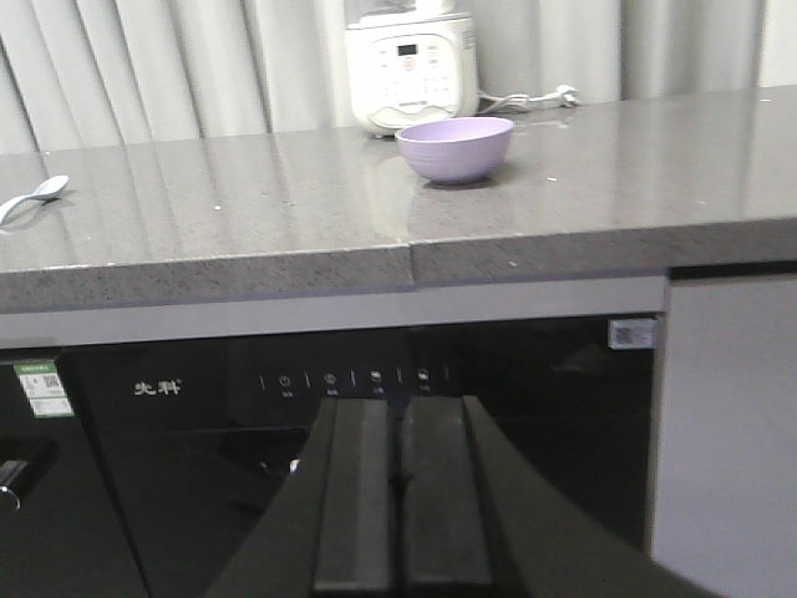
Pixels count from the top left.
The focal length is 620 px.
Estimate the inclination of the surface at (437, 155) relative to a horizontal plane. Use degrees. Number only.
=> 72
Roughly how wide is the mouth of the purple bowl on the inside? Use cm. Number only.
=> 12.3
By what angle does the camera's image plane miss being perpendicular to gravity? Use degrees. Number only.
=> 64
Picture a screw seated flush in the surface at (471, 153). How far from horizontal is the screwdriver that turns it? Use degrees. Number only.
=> 17
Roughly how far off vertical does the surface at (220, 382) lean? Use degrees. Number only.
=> 1
